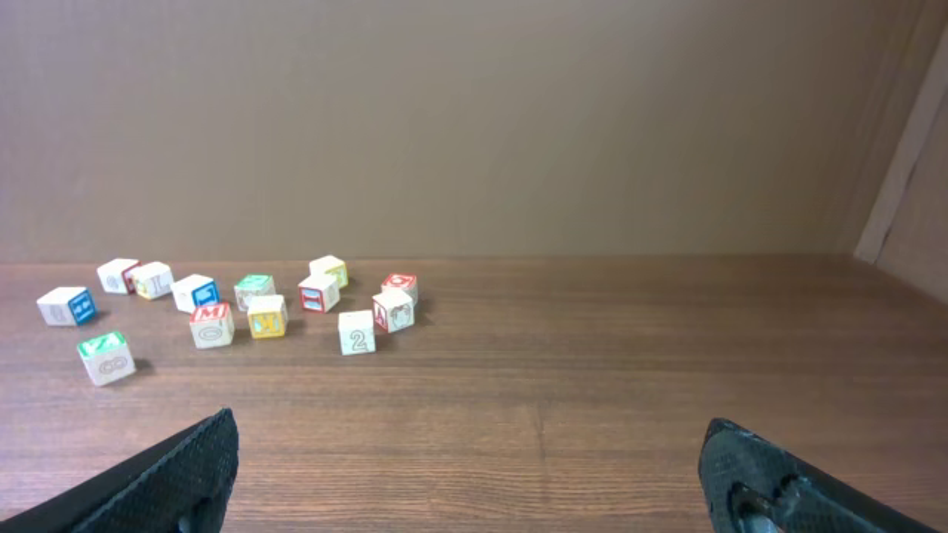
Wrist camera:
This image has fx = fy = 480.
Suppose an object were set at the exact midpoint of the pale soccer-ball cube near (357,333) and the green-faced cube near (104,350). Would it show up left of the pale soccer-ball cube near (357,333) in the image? yes
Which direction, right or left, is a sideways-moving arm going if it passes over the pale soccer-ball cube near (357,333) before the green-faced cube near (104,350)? left
